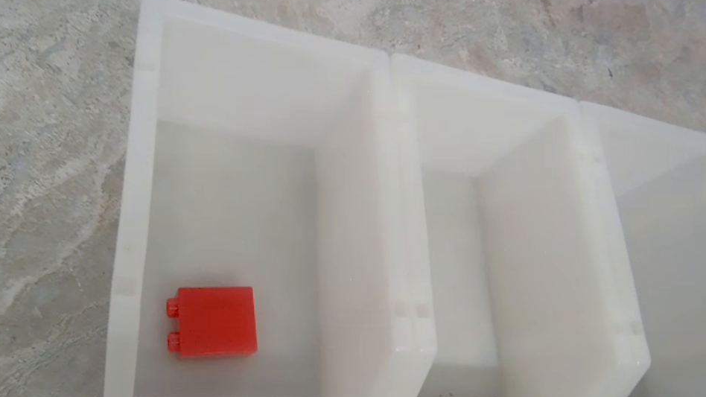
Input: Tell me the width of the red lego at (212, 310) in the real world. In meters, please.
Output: 0.037
